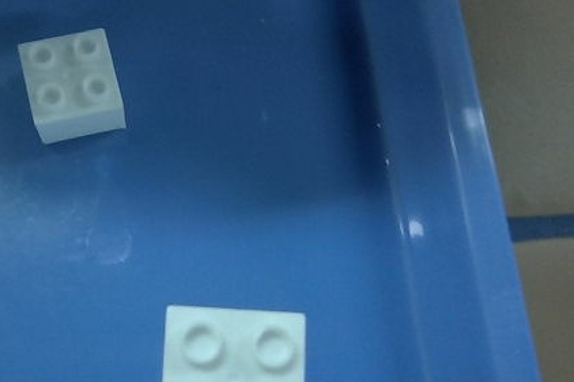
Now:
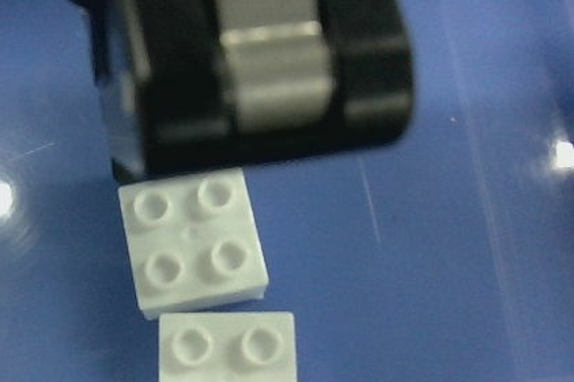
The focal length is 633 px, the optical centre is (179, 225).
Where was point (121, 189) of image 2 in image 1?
[20, 46]
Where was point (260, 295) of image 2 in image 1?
[122, 121]
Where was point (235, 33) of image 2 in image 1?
moved
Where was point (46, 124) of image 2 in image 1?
out of view
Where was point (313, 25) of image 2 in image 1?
moved
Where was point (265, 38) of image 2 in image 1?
moved
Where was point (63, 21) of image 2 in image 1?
out of view
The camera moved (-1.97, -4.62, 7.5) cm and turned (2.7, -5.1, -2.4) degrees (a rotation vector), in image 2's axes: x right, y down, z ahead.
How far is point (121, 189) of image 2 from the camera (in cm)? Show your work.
Same point in image 1: (20, 46)
Lens distortion: small
Corrected for the turn = (20, 46) rotated by (-2.7, 5.1, 2.4) degrees = (87, 76)
Shift in y = 76 - 189 = -113 px
Pixels from centre = 76 - 225 = -149 px
Depth = (focal length * move down - pixels from centre * move ahead) / shift = (633 * (-4.62) - (-149) * 7.5) / (-113) = (-2924.46 - (-1117.5)) / (-113) = -1806.96 / (-113) = 16.0 cm
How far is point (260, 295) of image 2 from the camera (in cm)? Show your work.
Same point in image 1: (122, 121)
Lens distortion: small
Corrected for the turn = (122, 121) rotated by (-2.7, 5.1, 2.4) degrees = (182, 151)
Shift in y = 151 - 295 = -144 px
Pixels from centre = 151 - 225 = -74 px
Depth = (focal length * move down - pixels from centre * move ahead) / shift = (633 * (-4.62) - (-74) * 7.5) / (-144) = (-2924.46 - (-555)) / (-144) = -2369.46 / (-144) = 16.5 cm
